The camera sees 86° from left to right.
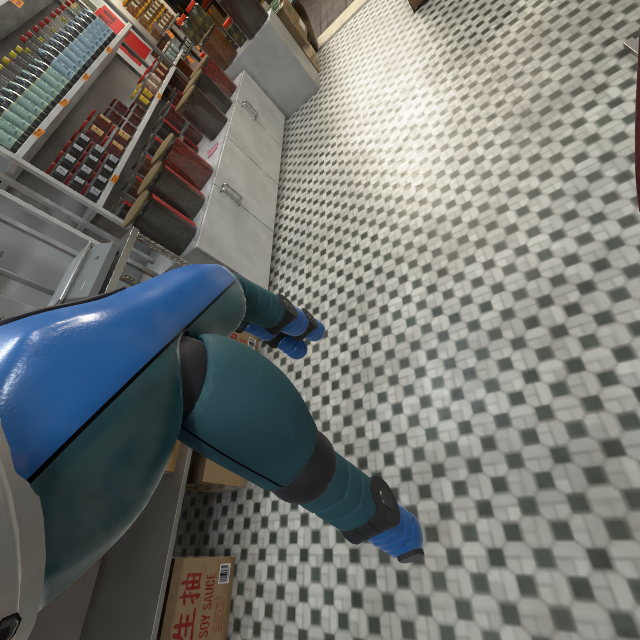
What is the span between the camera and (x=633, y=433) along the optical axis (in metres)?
0.846

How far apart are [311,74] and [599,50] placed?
2476mm

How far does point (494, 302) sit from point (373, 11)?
3.450 metres

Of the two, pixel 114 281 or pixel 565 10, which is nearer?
pixel 114 281

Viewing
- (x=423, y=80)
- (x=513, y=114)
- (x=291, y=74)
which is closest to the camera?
(x=513, y=114)

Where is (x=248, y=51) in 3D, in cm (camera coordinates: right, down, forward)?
(-62.3, -233.9, 296.6)

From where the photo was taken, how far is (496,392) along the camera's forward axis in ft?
3.573

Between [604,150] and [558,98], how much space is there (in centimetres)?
39.5

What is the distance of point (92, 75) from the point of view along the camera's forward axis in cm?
222.6

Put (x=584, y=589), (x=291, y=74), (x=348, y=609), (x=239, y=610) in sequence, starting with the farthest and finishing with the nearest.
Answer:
1. (x=291, y=74)
2. (x=239, y=610)
3. (x=348, y=609)
4. (x=584, y=589)

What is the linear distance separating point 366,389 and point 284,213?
65.90 inches

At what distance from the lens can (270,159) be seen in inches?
111.33

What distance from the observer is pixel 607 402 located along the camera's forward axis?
90.3 cm

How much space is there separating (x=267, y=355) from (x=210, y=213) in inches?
35.53

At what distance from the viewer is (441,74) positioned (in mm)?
2041

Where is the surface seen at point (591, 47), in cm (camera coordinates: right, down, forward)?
(113.5, -113.9, 142.4)

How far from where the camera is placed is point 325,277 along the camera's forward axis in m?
1.922

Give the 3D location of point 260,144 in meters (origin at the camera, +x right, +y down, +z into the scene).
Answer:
(-0.487, -1.436, 2.786)

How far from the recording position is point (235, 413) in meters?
0.082

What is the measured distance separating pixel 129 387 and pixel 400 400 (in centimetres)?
131.2

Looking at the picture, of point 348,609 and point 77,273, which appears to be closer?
point 348,609

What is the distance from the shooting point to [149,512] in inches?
54.20

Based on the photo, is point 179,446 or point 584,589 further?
point 179,446
